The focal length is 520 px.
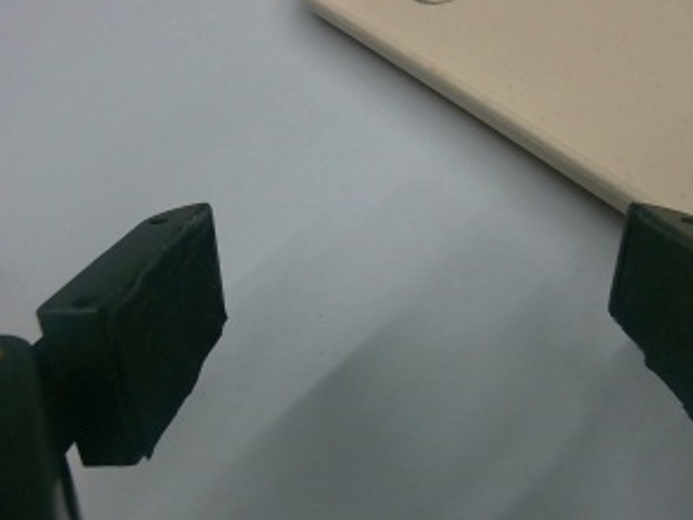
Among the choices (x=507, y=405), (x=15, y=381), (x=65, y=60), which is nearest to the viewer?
(x=15, y=381)

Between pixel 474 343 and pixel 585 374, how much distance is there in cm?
2.4

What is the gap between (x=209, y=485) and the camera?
0.381 feet

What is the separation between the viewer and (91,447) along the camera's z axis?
0.074 meters

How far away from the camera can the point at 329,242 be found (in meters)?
0.140

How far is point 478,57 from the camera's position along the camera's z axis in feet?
0.507

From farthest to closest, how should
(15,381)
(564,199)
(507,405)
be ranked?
1. (564,199)
2. (507,405)
3. (15,381)

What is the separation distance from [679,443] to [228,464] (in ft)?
0.310

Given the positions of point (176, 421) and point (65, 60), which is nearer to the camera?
point (176, 421)

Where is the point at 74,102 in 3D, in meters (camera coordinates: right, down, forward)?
(-0.103, -0.060, 0.201)

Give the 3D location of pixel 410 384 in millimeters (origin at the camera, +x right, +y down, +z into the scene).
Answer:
(15, 28, 115)

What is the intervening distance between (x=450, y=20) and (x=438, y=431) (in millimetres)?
130

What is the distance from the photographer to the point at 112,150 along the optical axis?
182 millimetres

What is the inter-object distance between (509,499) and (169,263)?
0.077m

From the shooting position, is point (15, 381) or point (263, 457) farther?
point (263, 457)

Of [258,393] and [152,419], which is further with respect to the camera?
[258,393]

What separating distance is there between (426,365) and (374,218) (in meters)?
0.044

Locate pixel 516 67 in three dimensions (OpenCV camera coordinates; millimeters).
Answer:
(51, -58, 149)

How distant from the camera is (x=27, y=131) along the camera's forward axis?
20.0 centimetres

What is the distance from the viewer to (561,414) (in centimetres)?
10.3

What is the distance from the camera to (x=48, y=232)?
169 mm

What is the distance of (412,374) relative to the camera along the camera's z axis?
0.116 meters

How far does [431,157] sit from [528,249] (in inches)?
1.57
